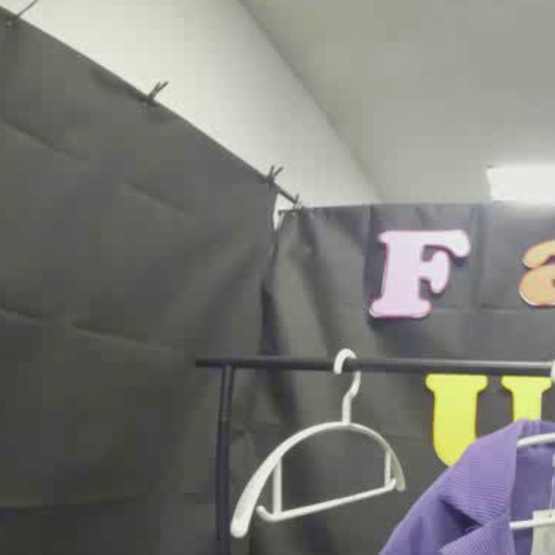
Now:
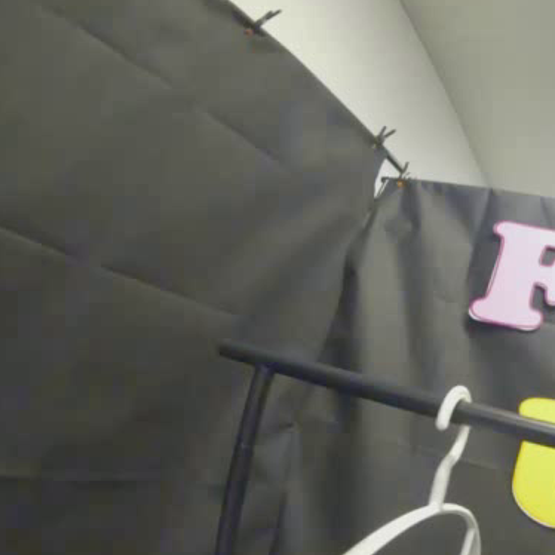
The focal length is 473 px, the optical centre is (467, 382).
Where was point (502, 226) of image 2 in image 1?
[385, 235]
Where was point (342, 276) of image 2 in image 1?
[260, 301]
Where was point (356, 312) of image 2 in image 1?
[277, 329]
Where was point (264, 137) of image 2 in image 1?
[176, 196]
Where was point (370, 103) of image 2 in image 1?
[259, 147]
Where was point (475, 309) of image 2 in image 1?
[374, 308]
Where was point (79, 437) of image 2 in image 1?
[87, 462]
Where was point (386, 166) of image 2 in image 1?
[280, 201]
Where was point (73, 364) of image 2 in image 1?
[72, 405]
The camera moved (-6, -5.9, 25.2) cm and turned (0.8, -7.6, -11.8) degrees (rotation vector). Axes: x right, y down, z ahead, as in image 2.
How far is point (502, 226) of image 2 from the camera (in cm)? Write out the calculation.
Same point in image 1: (385, 235)
Lens distortion: too large to triangulate
Estimated depth ≈ 122.2 cm
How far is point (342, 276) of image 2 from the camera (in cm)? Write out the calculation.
Same point in image 1: (260, 301)
Lens distortion: too large to triangulate
Estimated depth ≈ 122.3 cm
